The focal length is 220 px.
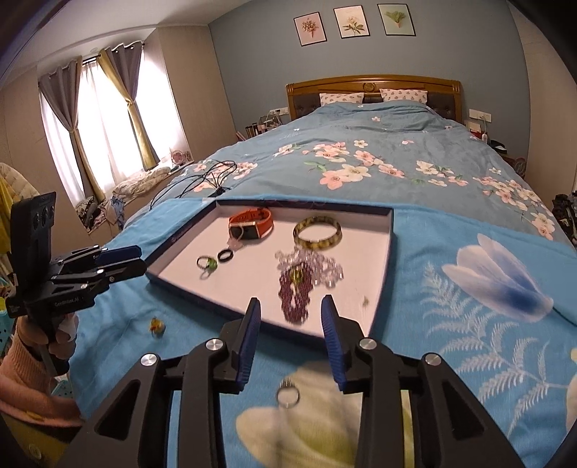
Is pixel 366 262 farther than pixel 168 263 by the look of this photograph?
No

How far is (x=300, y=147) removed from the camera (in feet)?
2.616

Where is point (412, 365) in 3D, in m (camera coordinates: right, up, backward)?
(0.047, -0.044, -0.066)

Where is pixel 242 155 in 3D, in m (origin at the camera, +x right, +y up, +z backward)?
(-0.257, 0.515, -1.122)

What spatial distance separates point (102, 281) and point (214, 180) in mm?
839

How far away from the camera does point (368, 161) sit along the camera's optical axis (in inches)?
26.89

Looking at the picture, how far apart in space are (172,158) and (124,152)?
628 millimetres

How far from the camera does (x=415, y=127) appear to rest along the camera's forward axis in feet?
3.866

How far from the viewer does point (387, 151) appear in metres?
0.775

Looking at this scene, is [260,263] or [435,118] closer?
[260,263]

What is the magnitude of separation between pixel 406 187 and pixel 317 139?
0.511 meters

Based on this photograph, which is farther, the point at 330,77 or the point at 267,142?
the point at 330,77

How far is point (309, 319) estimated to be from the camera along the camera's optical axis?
19.0 cm

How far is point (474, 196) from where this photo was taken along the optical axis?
43.1cm

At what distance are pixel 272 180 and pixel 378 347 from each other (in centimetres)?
58.5

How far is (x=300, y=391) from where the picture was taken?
141 mm

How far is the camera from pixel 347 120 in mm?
1258
